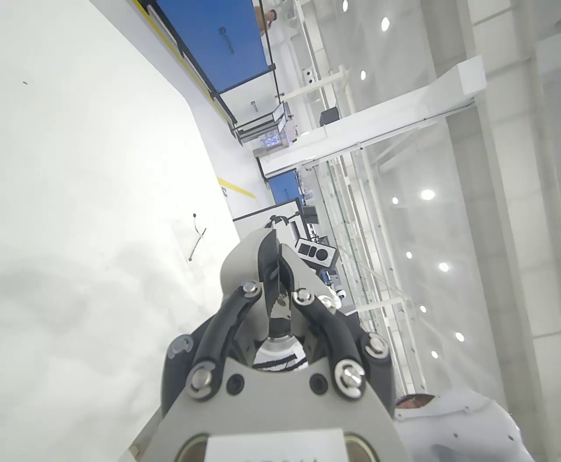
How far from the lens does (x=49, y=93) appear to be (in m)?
0.204

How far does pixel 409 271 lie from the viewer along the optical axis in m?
3.896

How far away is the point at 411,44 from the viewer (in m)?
2.878

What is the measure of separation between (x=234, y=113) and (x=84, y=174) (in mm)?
2870

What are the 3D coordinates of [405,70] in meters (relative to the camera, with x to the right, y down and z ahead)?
(1.979, -2.585, 3.017)

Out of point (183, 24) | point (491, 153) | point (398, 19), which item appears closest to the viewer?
point (183, 24)

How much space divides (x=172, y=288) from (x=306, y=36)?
560.0 centimetres

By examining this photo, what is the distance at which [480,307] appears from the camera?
294.2 cm

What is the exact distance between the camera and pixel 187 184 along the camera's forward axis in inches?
16.49

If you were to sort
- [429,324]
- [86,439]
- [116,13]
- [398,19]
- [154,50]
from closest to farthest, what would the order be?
[86,439] < [116,13] < [154,50] < [398,19] < [429,324]

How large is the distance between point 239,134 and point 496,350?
16.153 feet

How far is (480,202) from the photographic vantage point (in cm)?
265.7

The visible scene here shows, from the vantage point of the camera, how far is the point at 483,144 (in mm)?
2496

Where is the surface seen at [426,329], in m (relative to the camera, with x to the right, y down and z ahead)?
(2.976, 1.828, 3.889)

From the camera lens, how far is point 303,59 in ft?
13.191

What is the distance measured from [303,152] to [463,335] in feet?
13.269

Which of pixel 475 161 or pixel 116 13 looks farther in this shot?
pixel 475 161

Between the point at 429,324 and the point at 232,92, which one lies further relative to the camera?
the point at 429,324

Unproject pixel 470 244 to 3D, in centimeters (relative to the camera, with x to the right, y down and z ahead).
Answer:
(282.8, 9.1, 284.4)

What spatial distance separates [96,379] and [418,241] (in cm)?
435.2

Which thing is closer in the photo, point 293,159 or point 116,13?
point 116,13

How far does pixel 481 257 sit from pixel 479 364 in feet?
5.967

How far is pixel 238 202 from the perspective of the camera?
208.0 cm
